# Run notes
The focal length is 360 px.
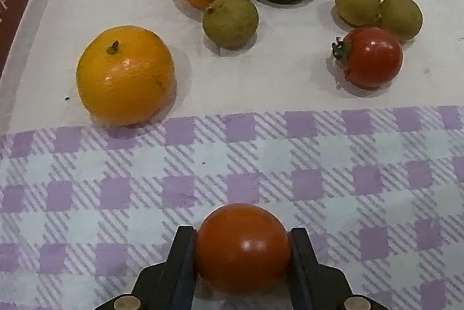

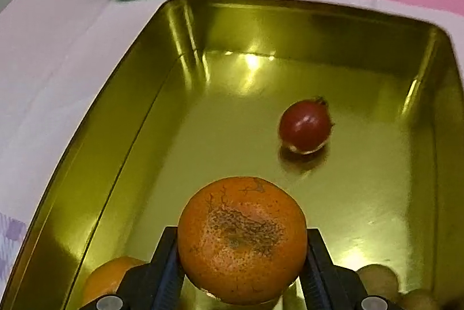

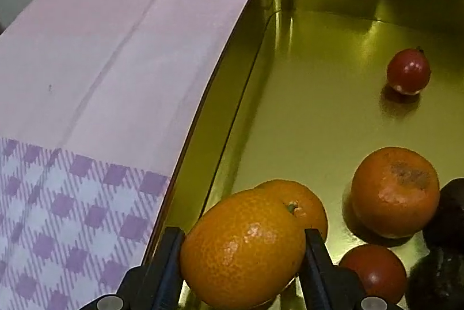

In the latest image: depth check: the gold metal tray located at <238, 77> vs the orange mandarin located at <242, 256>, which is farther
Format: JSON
{"result": "gold metal tray"}
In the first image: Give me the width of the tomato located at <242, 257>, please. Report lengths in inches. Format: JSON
{"result_in": 1.2}
